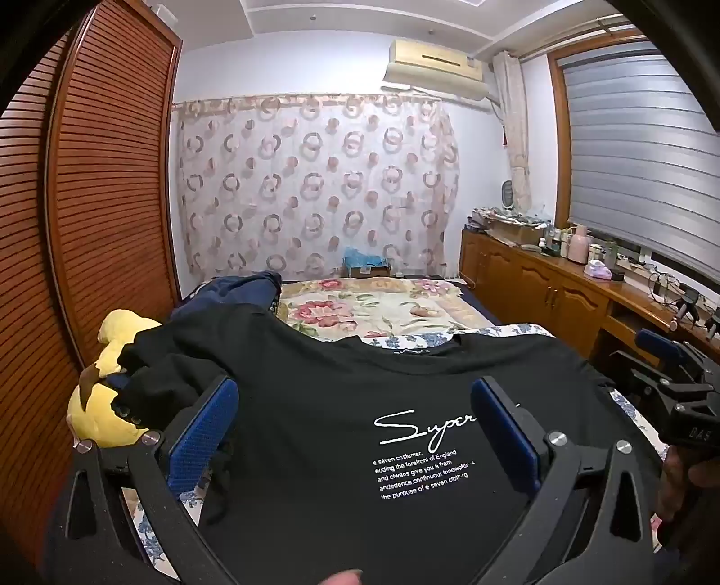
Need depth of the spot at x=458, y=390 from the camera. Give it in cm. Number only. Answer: 33.0
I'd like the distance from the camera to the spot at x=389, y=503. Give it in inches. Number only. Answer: 7.6
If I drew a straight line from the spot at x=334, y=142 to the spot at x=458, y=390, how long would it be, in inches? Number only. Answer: 75.1
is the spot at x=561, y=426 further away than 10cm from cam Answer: yes
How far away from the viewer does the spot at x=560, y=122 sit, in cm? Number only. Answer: 118.8
